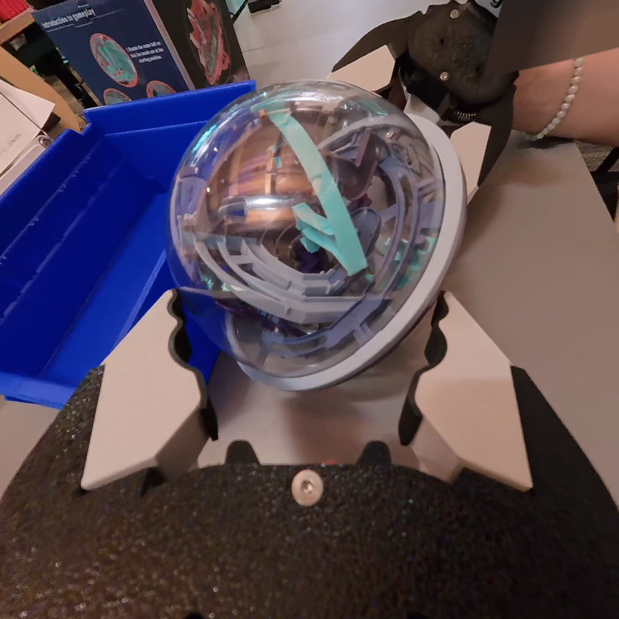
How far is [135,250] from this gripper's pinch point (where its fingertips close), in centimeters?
27.5

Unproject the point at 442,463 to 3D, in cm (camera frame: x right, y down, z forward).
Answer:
(3.2, 3.7, 6.2)

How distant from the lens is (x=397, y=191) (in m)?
0.104

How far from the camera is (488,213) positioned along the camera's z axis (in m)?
0.242

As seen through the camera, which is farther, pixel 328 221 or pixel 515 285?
pixel 515 285

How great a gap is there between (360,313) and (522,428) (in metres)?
0.056

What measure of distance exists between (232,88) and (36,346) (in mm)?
313

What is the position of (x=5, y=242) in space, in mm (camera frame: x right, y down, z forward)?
(-274, -60, 234)

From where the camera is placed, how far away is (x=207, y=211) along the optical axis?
11.0 cm

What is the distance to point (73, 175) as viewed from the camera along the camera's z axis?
27.9cm

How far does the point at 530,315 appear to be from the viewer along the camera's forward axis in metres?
0.192

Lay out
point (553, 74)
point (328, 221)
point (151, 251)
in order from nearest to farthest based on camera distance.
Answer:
point (328, 221)
point (553, 74)
point (151, 251)

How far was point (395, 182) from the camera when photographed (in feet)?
0.341

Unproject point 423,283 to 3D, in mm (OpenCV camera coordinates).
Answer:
(42, -10, 97)

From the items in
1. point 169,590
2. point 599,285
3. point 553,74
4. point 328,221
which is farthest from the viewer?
point 553,74

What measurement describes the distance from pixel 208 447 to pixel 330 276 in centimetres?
17.3

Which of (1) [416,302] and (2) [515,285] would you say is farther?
(2) [515,285]

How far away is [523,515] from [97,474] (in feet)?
0.284

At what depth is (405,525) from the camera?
0.148 ft

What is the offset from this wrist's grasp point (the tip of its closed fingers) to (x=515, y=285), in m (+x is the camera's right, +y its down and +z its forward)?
(0.162, -0.005, 0.052)

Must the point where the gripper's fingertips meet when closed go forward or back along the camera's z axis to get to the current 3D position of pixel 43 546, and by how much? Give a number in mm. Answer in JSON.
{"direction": "back", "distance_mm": 107}

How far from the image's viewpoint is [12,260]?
0.781 feet

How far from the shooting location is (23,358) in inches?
9.71

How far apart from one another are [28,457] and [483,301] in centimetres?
25.1

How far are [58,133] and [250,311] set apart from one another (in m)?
0.363

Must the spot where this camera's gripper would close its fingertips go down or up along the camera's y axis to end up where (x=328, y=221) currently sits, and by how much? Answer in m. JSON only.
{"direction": "up", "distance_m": 0.018}

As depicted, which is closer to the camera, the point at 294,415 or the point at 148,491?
the point at 148,491
